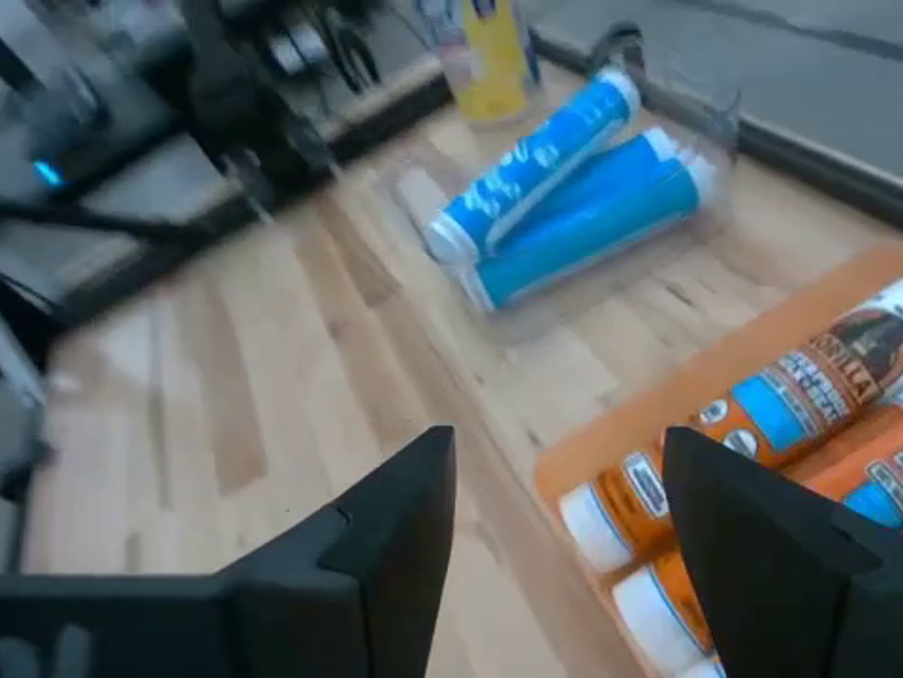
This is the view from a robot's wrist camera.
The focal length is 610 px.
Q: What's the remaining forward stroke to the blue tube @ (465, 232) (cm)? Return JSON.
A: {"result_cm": 36.6}
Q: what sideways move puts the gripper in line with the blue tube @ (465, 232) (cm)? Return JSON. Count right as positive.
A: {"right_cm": -4.1}
